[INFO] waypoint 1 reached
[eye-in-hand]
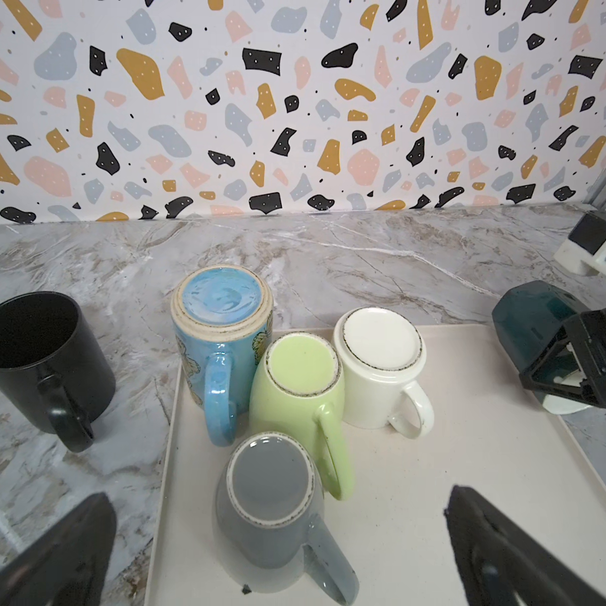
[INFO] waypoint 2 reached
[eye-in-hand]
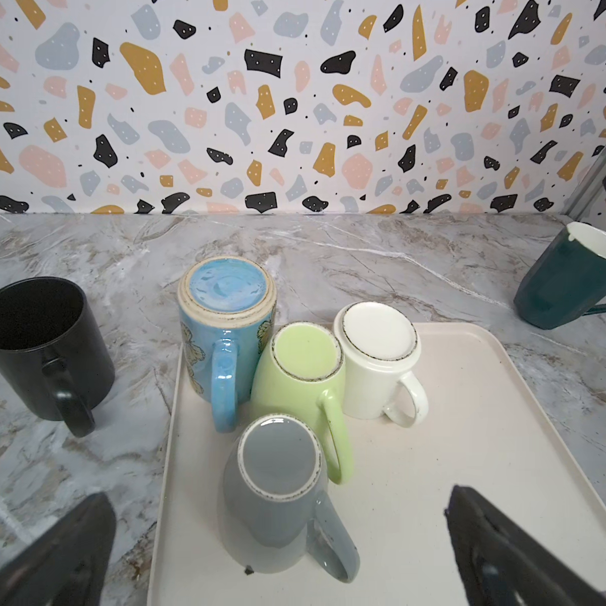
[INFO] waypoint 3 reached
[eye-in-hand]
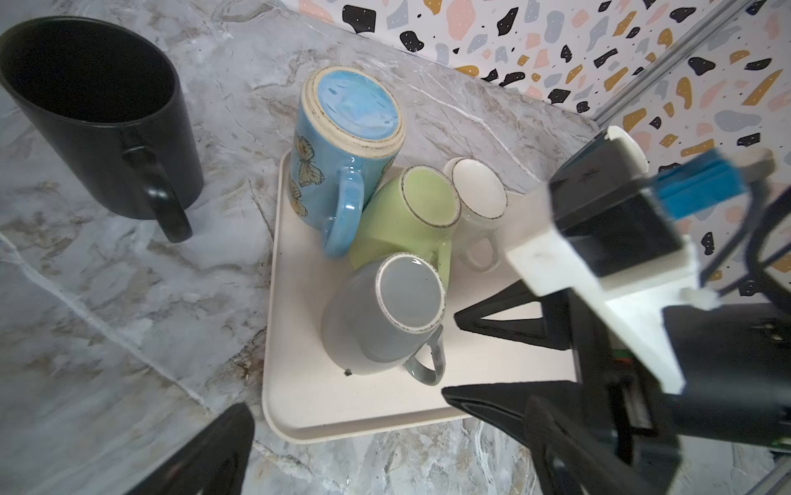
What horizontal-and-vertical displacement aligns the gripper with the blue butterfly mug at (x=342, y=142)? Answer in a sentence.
Move 3.4 cm left and 6.8 cm up to align with the blue butterfly mug at (x=342, y=142).

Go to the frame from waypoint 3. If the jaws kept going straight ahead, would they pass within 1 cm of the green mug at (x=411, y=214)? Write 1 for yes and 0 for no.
0

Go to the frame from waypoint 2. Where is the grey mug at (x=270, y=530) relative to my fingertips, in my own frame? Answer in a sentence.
Move the gripper 0.7 cm left, 11.4 cm down and 6.7 cm forward.

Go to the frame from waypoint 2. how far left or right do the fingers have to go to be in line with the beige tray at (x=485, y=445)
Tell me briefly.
Close to 20.0 cm right.

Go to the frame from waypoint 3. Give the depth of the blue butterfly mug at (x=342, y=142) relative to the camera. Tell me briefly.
Estimated at 19.2 cm.

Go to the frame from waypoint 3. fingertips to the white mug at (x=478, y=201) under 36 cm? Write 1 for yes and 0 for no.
1

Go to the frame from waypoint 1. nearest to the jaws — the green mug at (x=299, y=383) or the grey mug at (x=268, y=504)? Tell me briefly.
closer: the grey mug

